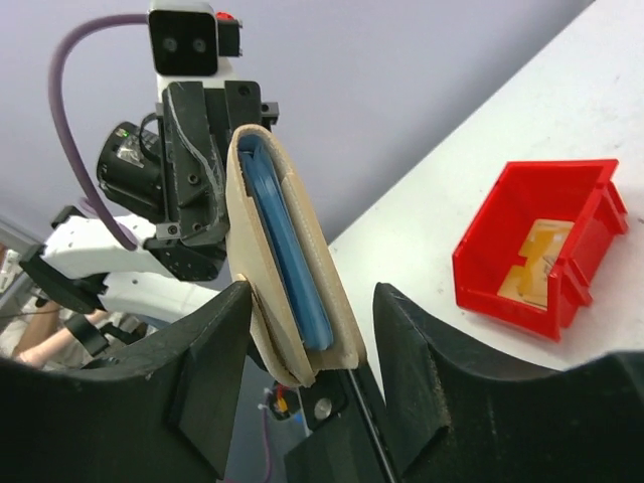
Q1. Let me know the depth of the point at column 573, row 301.
A: 20 cm
B: 72 cm
C: 38 cm
A1. C

Q2. Tell me: the point at column 471, row 262 or the point at column 575, row 247, which is nearer the camera?
A: the point at column 575, row 247
B: the point at column 471, row 262
A2. A

Q3. Determine whether the point at column 257, row 371 or the point at column 336, row 346 is closer to the camera.
A: the point at column 336, row 346
B: the point at column 257, row 371
A3. B

